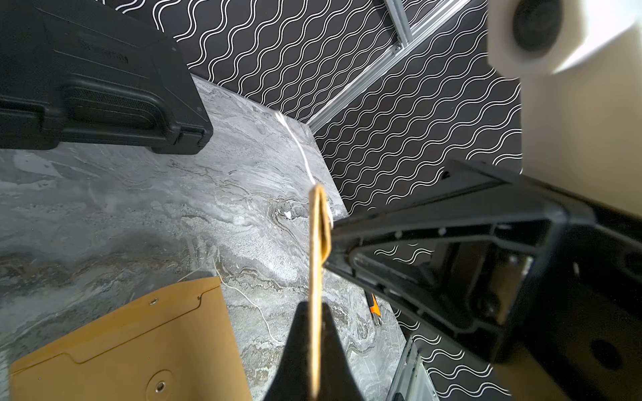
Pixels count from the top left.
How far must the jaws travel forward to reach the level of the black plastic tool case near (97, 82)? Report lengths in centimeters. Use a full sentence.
The forward distance from the fingertips along the tool axis to the black plastic tool case near (97, 82) is 19.1 cm.
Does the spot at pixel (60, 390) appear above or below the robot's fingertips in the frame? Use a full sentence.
In the frame, the spot at pixel (60, 390) is below the robot's fingertips.
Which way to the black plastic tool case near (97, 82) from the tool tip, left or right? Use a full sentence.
With respect to the fingers, the black plastic tool case near (97, 82) is located on the left.
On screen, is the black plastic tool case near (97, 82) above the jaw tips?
Yes.
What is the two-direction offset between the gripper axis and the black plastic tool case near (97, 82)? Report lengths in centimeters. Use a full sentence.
The gripper should go 22.6 cm to the left and 7.6 cm up.
